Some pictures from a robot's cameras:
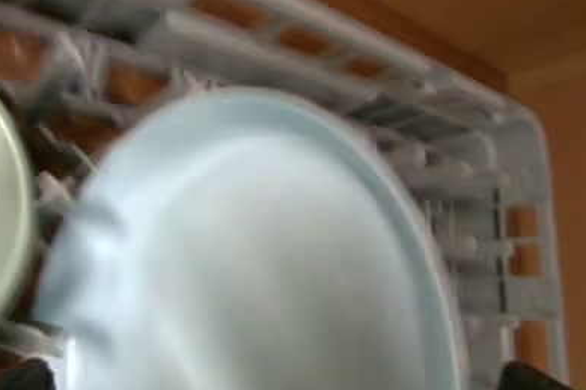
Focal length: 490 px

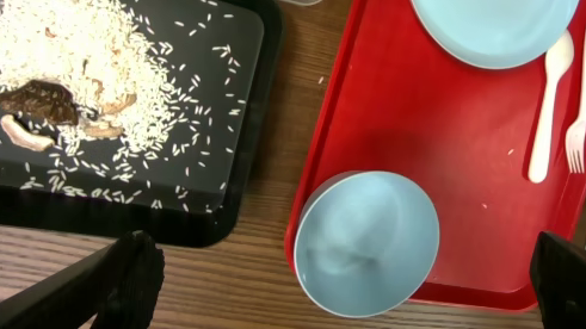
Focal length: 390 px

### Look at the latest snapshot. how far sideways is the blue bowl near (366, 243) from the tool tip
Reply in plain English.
Measured sideways from the fingers, the position of the blue bowl near (366, 243) is 1.8 cm right.

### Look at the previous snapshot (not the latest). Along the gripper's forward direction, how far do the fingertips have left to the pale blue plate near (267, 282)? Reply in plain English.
In the gripper's forward direction, the gap from the tips to the pale blue plate near (267, 282) measures 8.5 cm.

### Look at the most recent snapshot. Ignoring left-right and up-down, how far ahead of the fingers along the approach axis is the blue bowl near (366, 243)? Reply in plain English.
Moving straight along its axis, the tool tip reaches the level of the blue bowl near (366, 243) after 19.1 cm.

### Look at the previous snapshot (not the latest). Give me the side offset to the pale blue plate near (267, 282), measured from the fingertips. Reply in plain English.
The off-center distance of the pale blue plate near (267, 282) from the gripper centerline is 0.4 cm left.

